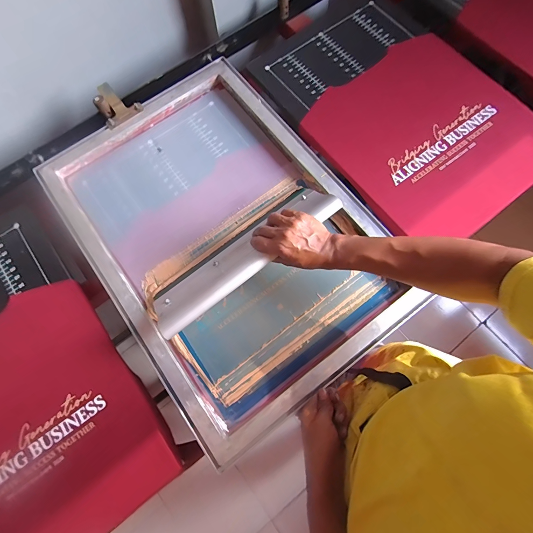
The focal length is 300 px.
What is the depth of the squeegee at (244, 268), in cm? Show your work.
Endpoints: (156, 324), (329, 195)
Actual span ~ 37.1 cm
Apparent span = sqrt((329 - 156)**2 + (324 - 195)**2) = 216 px
Depth = focal length * actual span / apparent span = 300 * 37.1 / 216 = 51.5 cm
